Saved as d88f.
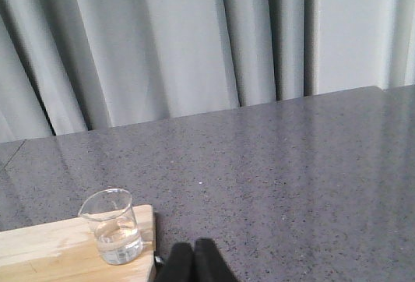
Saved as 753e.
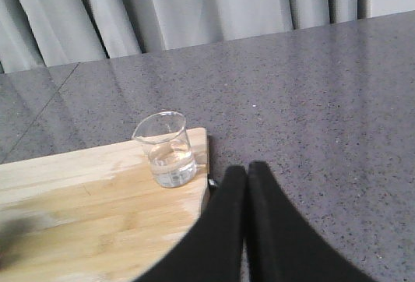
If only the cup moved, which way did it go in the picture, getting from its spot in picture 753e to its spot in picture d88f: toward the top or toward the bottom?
toward the bottom

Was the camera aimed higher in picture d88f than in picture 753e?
yes

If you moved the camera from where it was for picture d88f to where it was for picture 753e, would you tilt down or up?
down

